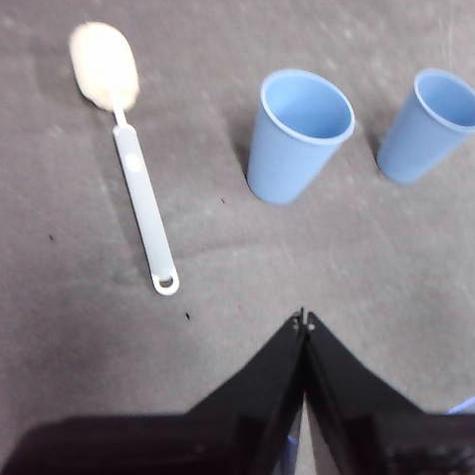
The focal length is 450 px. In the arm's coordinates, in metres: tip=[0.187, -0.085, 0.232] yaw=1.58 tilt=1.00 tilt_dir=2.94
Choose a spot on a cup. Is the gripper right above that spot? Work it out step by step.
Cup: pixel (306, 118)
Where the gripper would land: (200, 458)
Gap right in the image ≈ 0.055 m
Gap up in the image ≈ 0.287 m
Image right, in the arm's axes = (cos(yaw), sin(yaw)) = (cos(1.58), sin(1.58)) = (-0.009, 1.000)
Image up, in the arm's axes = (-sin(yaw), cos(yaw)) = (-1.000, -0.009)
Move = gap right · image right + gap up · image up = 0.055 · (-0.009, 1.000) + 0.287 · (-1.000, -0.009) = (-0.287, 0.052) m
Goal = tip + move = (0.187, -0.085) + (-0.287, 0.052) = (-0.100, -0.033) m
Distance to move = √((-0.287)² + 0.052²) = 0.292 m
Lined up (within 0.02 m)? 0.292 ≥ 0.02, so no
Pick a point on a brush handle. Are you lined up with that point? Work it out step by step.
Brush handle: pixel (137, 178)
Where the gripper would land: (200, 458)
Gap right in the image ≈ -0.083 m
Gap up in the image ≈ 0.209 m
Image right, in the arm's axes = (cos(yaw), sin(yaw)) = (cos(1.58), sin(1.58)) = (-0.009, 1.000)
Image up, in the arm's axes = (-sin(yaw), cos(yaw)) = (-1.000, -0.009)
Move = gap right · image right + gap up · image up = -0.083 · (-0.009, 1.000) + 0.209 · (-1.000, -0.009) = (-0.208, -0.085) m
Goal = tip + move = (0.187, -0.085) + (-0.208, -0.085) = (-0.021, -0.170) m
Distance to move = √((-0.208)² + (-0.085)²) = 0.225 m
Lined up (within 0.02 m)? 0.225 ≥ 0.02, so no
